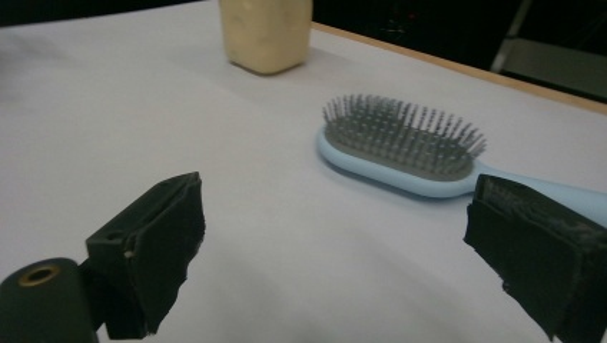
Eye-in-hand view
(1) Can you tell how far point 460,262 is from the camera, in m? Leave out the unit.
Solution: 0.176
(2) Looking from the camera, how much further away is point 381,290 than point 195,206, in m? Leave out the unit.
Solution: 0.075
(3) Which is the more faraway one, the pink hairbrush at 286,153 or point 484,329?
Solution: Not in view.
